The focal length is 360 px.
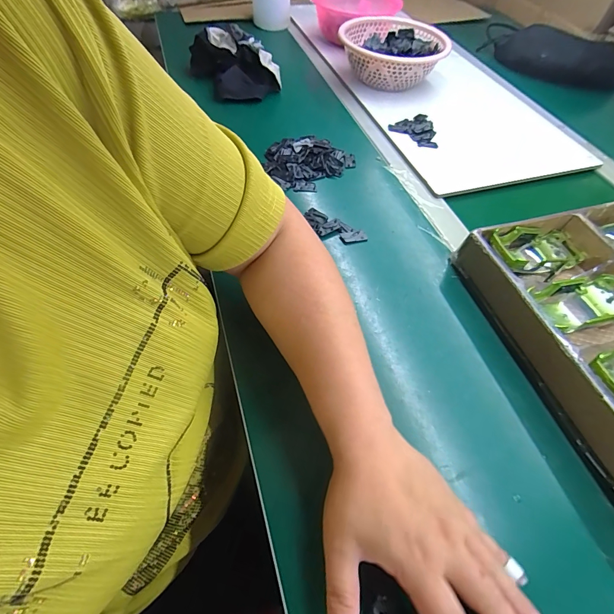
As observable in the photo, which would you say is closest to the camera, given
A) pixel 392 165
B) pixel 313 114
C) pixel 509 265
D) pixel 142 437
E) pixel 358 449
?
pixel 142 437

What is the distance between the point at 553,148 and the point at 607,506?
0.628m

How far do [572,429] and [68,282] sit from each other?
413 millimetres

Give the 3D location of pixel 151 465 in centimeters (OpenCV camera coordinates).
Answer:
(-9.6, 9.8, 22.5)

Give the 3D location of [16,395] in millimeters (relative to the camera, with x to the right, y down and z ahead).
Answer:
(-142, 43, 178)

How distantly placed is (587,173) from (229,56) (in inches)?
25.49

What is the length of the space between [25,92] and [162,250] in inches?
3.88

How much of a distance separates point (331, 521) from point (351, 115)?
2.084ft

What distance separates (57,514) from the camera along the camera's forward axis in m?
0.190

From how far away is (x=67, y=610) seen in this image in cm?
19.5

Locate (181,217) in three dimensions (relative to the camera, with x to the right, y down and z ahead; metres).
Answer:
(-0.086, -0.062, 0.244)

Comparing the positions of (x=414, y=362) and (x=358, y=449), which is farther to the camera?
(x=414, y=362)

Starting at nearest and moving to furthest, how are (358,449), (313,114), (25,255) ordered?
(25,255), (358,449), (313,114)

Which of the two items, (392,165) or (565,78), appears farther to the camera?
(565,78)

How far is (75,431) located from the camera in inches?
8.04

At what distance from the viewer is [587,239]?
43.0 cm

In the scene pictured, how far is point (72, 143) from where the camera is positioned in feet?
0.566

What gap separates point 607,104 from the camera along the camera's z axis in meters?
0.709

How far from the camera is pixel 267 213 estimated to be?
282 millimetres

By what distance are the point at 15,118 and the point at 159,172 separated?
69 millimetres

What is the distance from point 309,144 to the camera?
552mm

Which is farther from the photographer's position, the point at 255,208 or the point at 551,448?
the point at 551,448

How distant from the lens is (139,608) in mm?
341
